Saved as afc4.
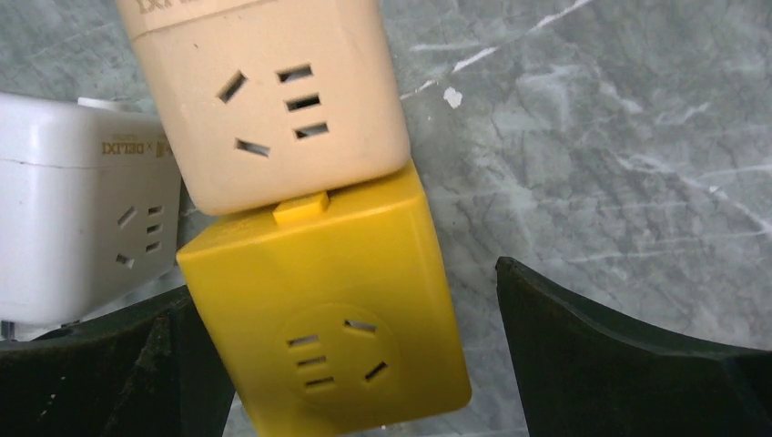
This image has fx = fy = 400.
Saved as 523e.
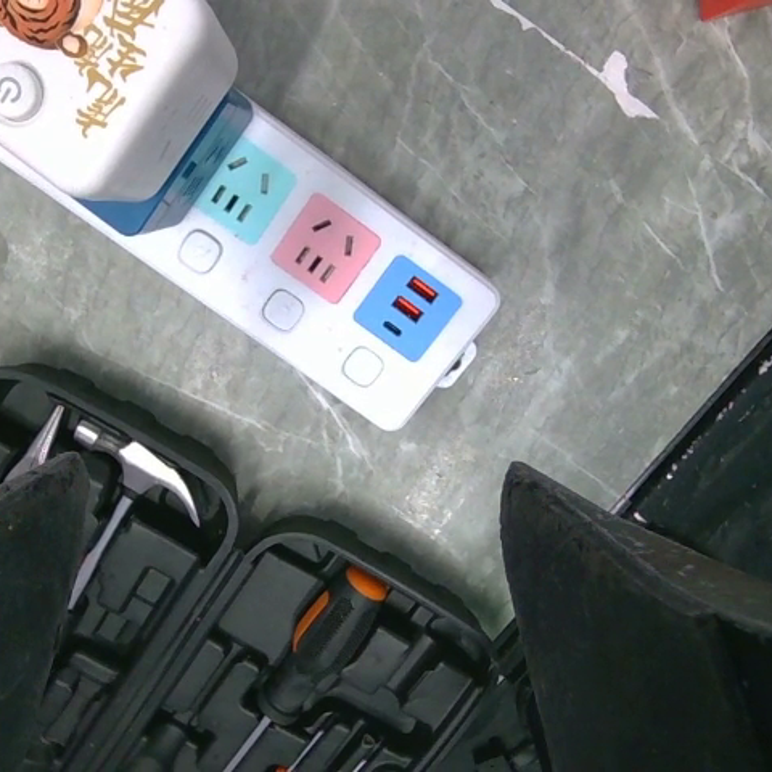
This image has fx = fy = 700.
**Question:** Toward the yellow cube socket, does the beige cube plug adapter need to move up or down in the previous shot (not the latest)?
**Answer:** down

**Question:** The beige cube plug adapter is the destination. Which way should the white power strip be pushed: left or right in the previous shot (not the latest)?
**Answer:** right

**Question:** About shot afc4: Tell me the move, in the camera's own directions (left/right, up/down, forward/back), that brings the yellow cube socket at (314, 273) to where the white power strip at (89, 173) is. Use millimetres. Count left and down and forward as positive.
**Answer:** 60, -24, 11

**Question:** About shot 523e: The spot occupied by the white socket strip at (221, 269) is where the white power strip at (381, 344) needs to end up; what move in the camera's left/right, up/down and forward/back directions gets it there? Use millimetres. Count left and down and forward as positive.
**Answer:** 68, -31, -5

